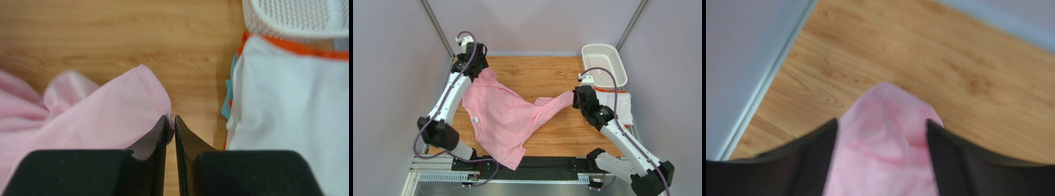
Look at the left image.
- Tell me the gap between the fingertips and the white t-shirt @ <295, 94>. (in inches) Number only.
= 8.1
